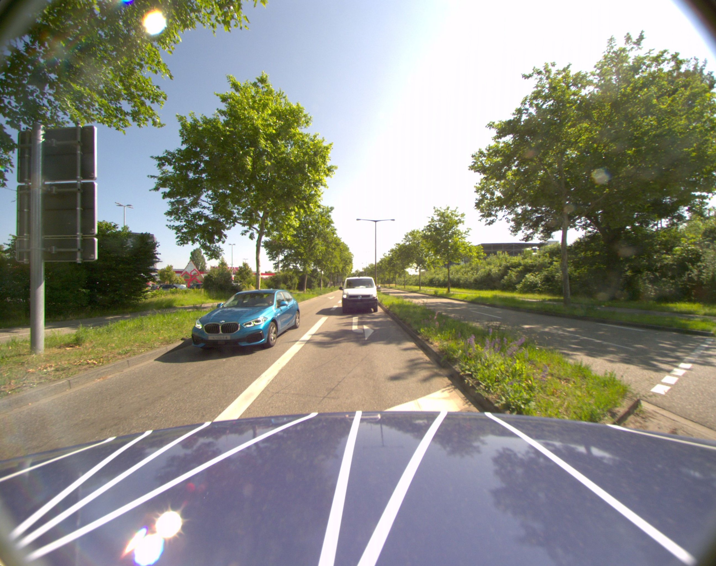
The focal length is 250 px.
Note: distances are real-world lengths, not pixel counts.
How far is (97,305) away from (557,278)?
41080 mm

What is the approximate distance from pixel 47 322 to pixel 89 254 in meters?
9.53

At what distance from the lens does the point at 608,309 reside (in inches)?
656

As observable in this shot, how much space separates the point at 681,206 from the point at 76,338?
22538 millimetres

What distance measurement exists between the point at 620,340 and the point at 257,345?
11034 mm

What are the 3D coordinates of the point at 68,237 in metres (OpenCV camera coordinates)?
(-6.30, -1.05, 5.44)

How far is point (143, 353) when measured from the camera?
5.94 metres

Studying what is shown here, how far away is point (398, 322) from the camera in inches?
383

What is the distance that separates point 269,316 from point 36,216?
5.03 metres

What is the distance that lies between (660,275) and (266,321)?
2847 centimetres

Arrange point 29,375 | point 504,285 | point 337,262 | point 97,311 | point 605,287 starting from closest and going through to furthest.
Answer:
point 29,375 → point 97,311 → point 605,287 → point 504,285 → point 337,262

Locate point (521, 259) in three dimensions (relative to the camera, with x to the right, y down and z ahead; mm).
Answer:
(27750, -4541, 43168)

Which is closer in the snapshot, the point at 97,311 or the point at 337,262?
the point at 97,311

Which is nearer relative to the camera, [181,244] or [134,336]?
[134,336]

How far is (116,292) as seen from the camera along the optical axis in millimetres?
14246

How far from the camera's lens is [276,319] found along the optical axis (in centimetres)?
680

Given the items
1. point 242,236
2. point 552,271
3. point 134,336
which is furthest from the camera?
point 552,271

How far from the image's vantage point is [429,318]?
1032 centimetres

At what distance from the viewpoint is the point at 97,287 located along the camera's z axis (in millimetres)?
13626

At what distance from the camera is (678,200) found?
10.1m

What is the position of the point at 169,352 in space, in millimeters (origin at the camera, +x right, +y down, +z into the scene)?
(-4620, 1628, 6113)

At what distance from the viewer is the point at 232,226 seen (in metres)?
15.7

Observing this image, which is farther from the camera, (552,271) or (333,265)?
(333,265)
